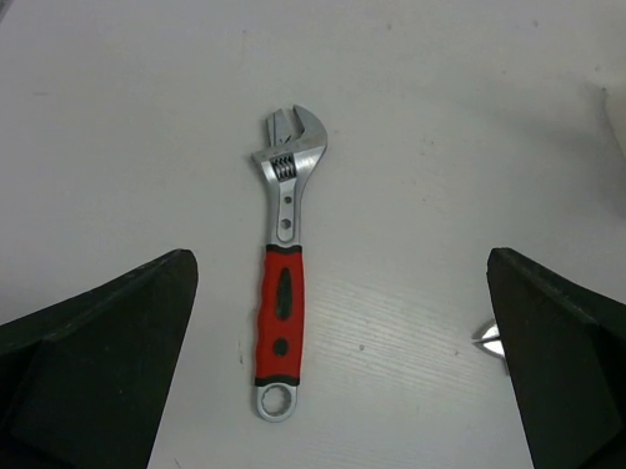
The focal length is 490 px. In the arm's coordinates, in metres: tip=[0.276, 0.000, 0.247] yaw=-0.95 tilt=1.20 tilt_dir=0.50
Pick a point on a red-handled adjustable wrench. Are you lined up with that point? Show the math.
Red-handled adjustable wrench: pixel (284, 287)
Spot straight below the gripper: (261, 315)
Gap right in the picture ≈ 0.016 m
Gap up in the picture ≈ 0.022 m
Picture right, in the arm's axes = (cos(yaw), sin(yaw)) = (cos(-0.95), sin(-0.95)) = (0.582, -0.813)
Picture up, in the arm's axes = (-sin(yaw), cos(yaw)) = (0.813, 0.582)
Move = gap right × picture right + gap up × picture up = 0.016 × (0.582, -0.813) + 0.022 × (0.813, 0.582) = (0.027, 0.000) m
Target = tip + move = (0.276, 0.000) + (0.027, 0.000) = (0.303, 0.000) m
Length of the move = √(0.027² + 0.000²) = 0.027 m
Lined up (within 0.02 m)? 0.027 ≥ 0.02, so no
